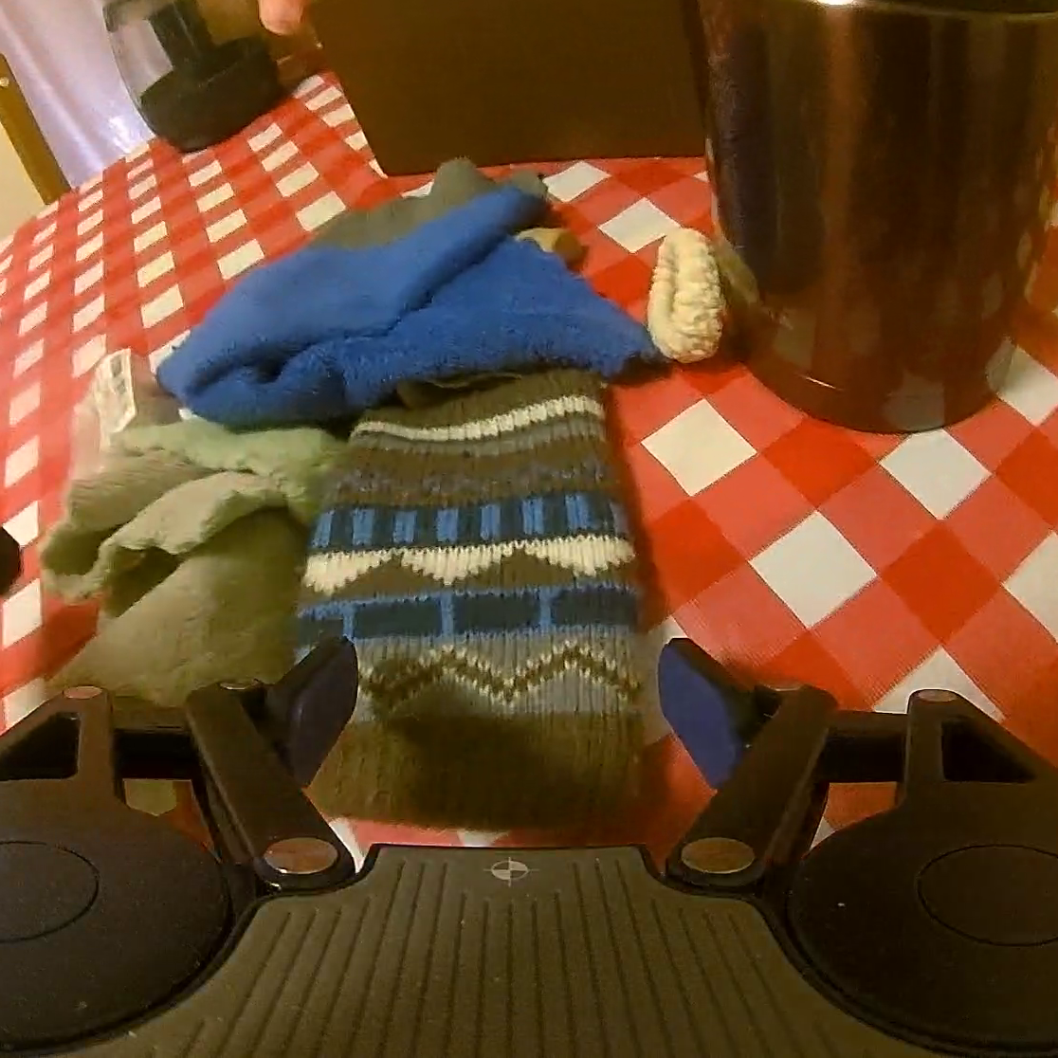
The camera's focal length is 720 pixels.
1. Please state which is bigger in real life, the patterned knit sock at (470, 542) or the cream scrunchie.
patterned knit sock
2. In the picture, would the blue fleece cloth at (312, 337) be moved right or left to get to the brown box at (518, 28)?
right
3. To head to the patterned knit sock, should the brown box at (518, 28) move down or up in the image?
down
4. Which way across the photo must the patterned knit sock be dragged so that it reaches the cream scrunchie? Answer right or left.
right
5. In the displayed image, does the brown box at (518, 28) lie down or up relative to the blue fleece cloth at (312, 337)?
up
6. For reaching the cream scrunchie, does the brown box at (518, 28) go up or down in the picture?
down
